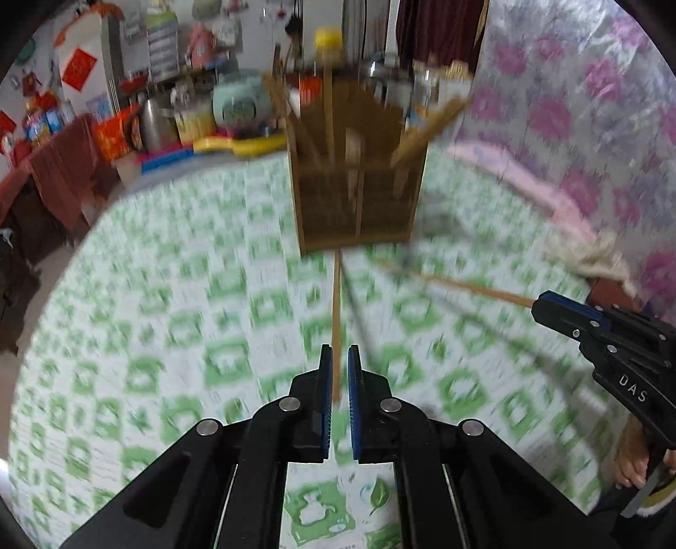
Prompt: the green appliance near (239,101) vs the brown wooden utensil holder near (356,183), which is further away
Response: green appliance

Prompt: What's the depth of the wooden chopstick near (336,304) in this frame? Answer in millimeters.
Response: 264

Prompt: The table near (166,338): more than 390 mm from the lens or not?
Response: no

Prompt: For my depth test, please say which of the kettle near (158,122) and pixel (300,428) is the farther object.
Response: kettle near (158,122)

